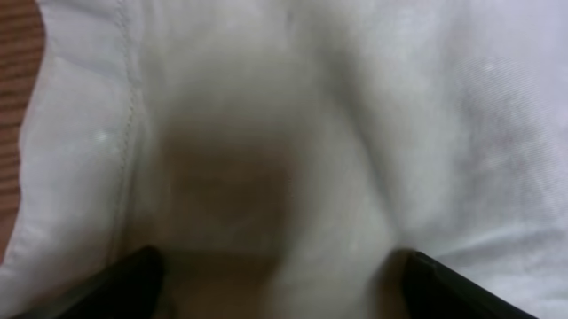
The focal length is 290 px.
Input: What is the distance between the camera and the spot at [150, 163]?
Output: ~9.3 cm.
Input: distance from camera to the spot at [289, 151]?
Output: ~9.5 cm.
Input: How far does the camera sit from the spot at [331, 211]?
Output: ~9.6 cm.
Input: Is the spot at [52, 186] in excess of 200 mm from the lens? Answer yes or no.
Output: No.
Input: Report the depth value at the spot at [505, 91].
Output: ~10.2 cm.
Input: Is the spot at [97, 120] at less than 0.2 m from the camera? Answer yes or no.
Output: Yes.
